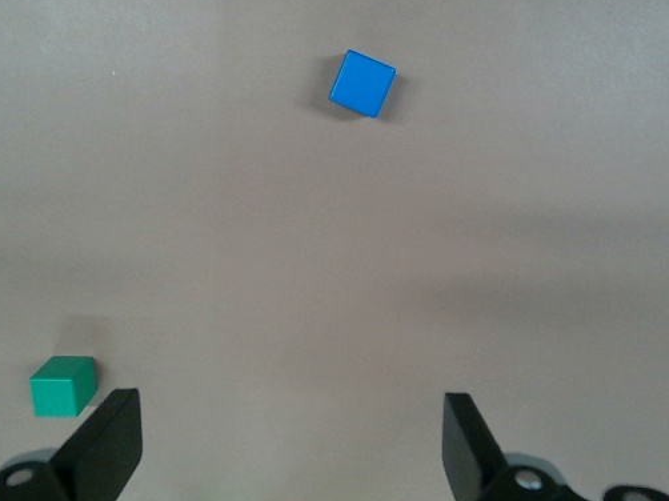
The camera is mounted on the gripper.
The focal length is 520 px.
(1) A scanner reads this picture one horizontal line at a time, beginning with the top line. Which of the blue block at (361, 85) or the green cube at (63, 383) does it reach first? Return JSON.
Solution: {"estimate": "the blue block"}
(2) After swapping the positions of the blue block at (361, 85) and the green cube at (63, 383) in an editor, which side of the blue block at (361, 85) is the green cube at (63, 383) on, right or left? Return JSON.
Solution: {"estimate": "right"}
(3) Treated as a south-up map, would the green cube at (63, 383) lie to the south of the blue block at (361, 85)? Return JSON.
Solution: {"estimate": "no"}
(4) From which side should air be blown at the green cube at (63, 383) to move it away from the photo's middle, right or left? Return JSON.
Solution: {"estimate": "right"}
